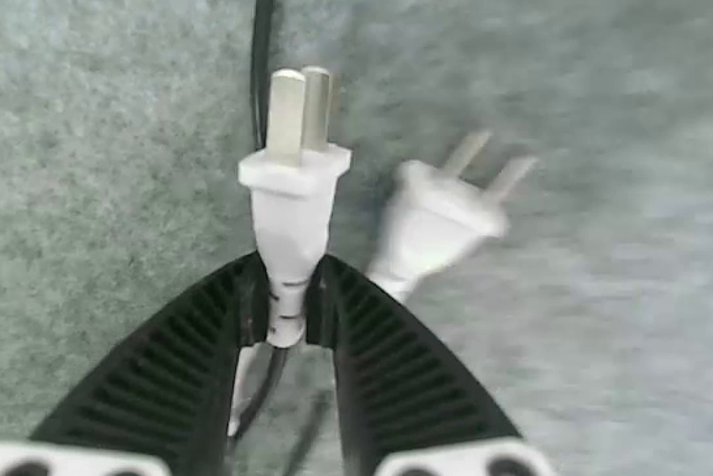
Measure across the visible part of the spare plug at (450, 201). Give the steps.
True size ~ 4.6 cm
Edge pixels: (412, 292), (480, 132)
Size in the image = sqrt((480 - 412)**2 + (292 - 132)**2) = 174 px
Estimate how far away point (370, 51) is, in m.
0.14
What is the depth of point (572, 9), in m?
0.14
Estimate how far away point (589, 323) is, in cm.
16.7
